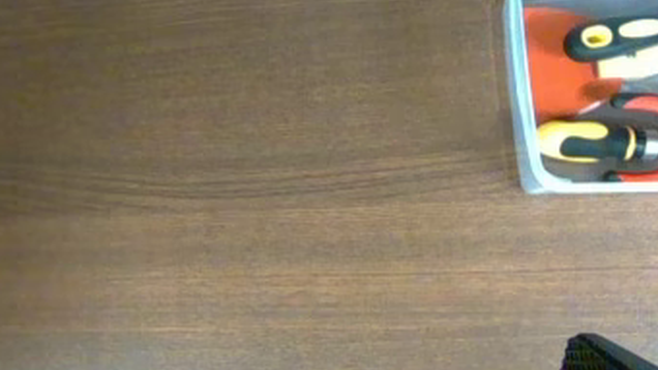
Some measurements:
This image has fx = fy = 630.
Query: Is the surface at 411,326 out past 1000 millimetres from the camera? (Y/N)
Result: N
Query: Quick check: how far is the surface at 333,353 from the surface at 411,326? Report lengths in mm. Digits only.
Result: 64
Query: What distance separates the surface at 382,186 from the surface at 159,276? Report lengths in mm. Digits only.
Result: 200
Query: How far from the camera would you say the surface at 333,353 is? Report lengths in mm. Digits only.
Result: 501
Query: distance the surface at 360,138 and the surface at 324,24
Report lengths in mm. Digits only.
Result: 108
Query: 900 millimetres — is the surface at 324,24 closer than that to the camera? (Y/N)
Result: Y
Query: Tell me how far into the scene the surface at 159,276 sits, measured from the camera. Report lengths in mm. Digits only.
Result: 523
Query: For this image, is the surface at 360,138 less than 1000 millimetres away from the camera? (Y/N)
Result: Y
